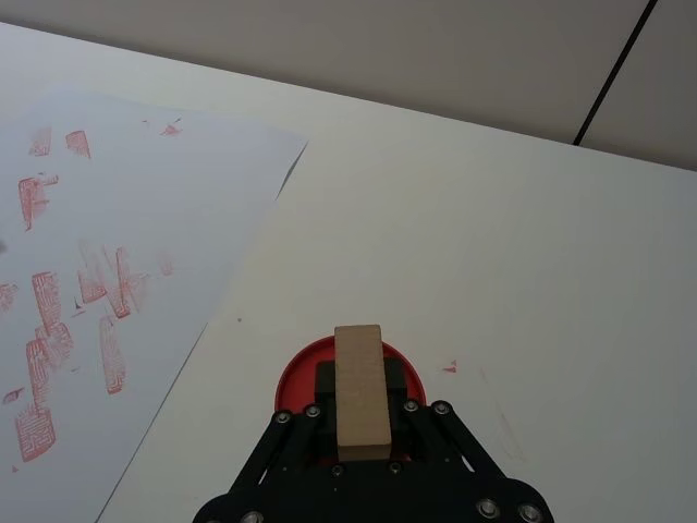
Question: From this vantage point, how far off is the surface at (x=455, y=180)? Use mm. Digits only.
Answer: 296

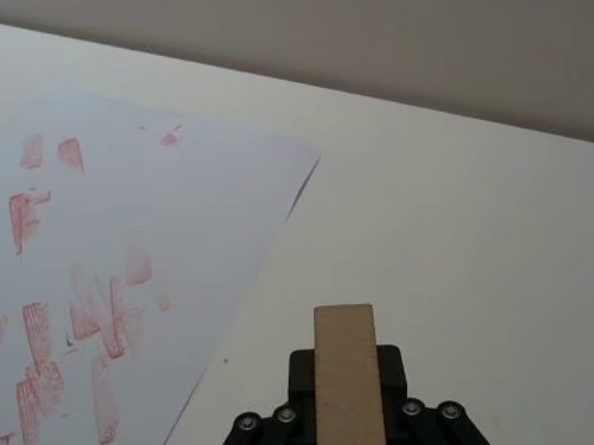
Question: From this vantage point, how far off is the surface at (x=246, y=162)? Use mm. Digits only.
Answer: 339

